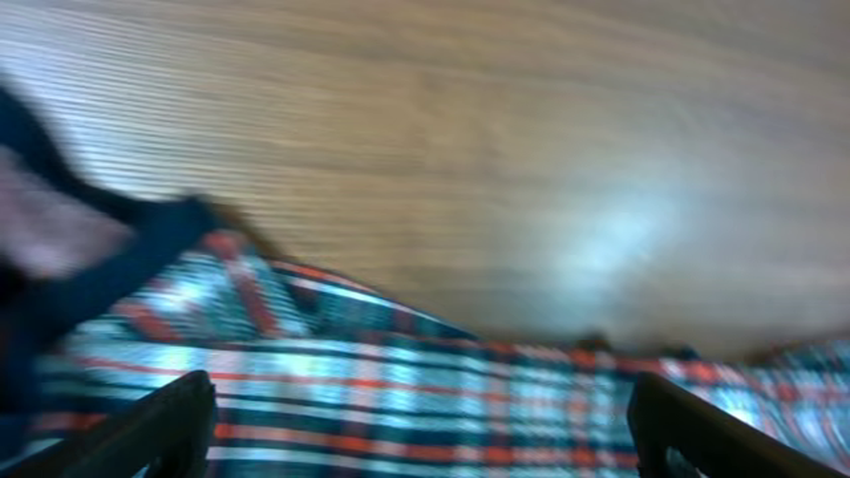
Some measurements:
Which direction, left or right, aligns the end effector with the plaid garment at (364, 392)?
Left
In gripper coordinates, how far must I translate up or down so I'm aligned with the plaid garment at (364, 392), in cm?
Down 7.3 cm
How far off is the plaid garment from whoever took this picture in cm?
Around 19.1 cm
